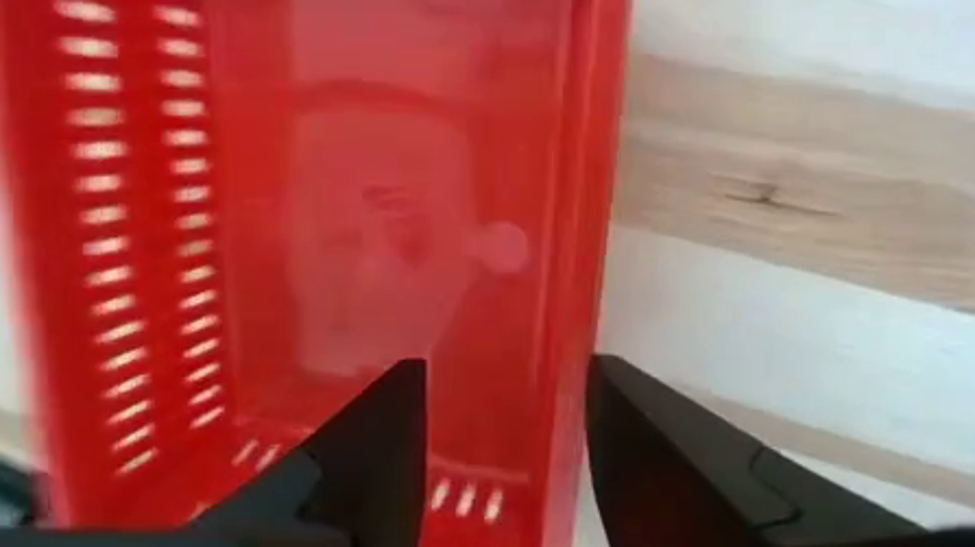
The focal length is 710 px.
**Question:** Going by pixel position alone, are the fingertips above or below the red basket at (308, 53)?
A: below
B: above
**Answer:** A

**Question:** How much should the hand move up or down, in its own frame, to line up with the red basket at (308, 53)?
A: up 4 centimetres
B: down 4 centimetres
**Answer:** A

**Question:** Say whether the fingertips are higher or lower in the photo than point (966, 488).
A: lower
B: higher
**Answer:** B

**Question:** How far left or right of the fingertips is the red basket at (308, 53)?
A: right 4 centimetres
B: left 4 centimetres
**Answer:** B

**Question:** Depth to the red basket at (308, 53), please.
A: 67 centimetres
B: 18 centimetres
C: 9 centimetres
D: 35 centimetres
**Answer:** B

